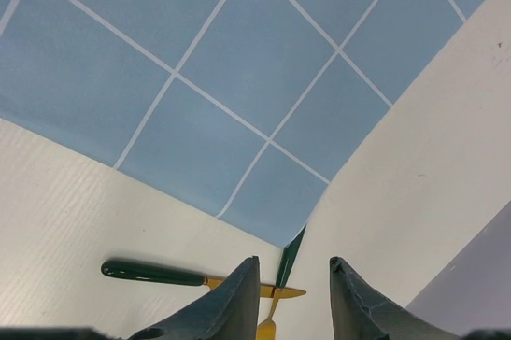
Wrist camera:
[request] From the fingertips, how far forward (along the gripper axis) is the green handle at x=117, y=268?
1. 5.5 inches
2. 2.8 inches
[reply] 2. 2.8 inches
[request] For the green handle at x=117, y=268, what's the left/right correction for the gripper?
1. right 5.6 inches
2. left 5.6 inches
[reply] 2. left 5.6 inches
